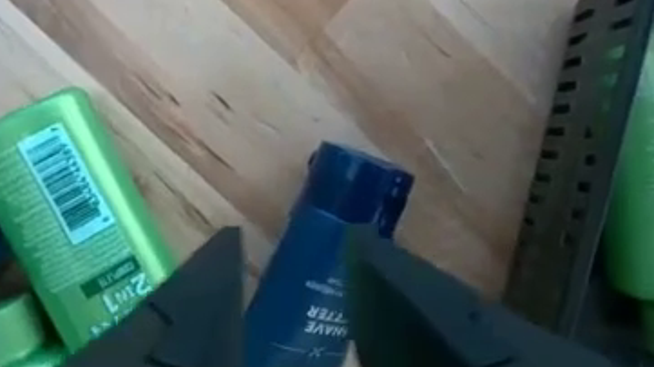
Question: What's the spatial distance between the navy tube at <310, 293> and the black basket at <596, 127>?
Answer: 3.3 inches

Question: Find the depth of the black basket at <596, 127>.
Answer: 6.1 inches

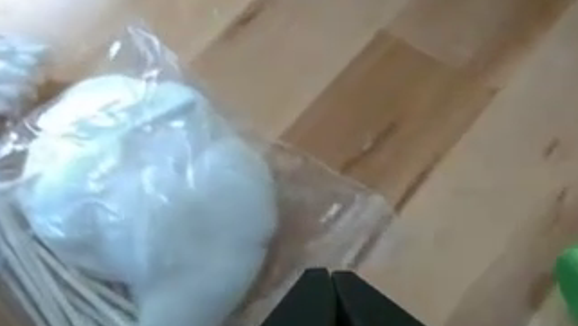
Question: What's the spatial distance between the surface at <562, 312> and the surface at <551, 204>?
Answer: 1.2 inches

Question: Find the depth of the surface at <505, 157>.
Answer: 6.8 inches

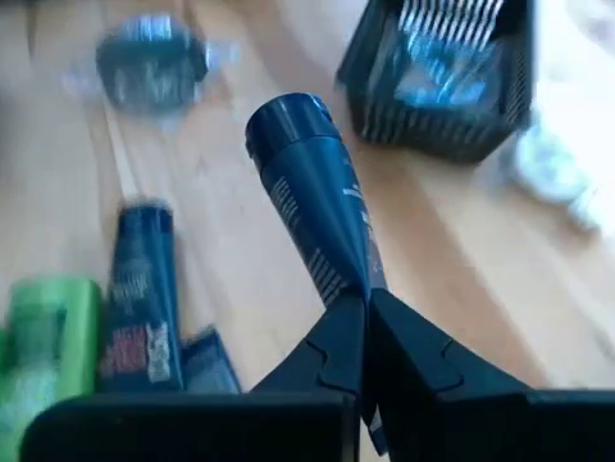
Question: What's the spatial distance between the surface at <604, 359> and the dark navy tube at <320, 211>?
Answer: 7.6 inches

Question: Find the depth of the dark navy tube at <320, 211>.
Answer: 4.3 inches

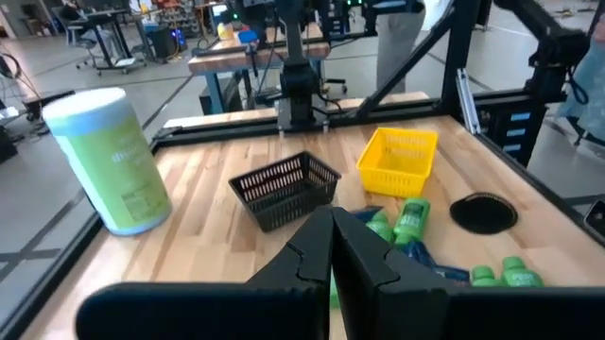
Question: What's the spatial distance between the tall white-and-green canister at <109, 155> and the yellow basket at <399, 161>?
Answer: 19.3 inches

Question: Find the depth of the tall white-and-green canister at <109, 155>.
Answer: 16.6 inches

